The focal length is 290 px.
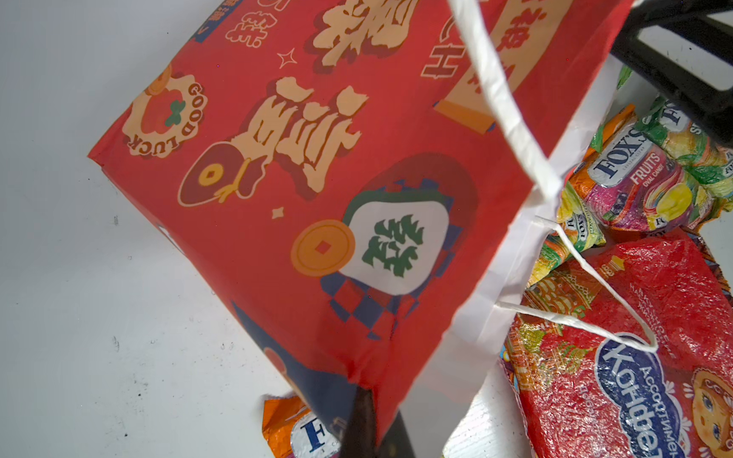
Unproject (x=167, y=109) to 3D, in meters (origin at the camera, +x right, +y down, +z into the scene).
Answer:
(-0.122, -0.069, 0.179)

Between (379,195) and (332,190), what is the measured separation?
0.073 feet

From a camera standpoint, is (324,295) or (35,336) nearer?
(324,295)

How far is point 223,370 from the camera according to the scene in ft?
0.88

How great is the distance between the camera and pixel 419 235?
0.360 feet

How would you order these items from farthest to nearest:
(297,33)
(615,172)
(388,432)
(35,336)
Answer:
(615,172) > (35,336) > (297,33) > (388,432)

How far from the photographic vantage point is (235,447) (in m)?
0.26

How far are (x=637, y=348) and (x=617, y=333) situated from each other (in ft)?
0.06

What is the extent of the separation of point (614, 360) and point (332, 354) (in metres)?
0.28

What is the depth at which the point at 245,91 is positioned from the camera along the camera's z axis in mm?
169

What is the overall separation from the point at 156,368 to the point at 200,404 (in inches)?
1.95

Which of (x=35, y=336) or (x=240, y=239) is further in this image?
(x=35, y=336)

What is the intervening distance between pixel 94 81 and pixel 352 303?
384mm

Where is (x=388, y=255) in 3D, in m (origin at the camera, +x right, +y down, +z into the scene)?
(0.009, 0.009, 0.111)

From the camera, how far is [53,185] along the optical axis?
0.28 meters

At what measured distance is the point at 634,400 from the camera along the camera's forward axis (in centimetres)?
24.1

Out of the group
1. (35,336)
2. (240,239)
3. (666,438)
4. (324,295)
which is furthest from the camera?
(35,336)

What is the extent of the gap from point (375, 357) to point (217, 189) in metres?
0.11

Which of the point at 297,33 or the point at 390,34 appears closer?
the point at 390,34

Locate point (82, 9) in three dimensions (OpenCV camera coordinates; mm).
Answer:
(-311, -225, 320)

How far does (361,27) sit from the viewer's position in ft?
0.54

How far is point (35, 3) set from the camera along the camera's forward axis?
0.32 meters

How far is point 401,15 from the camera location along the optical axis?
154 millimetres
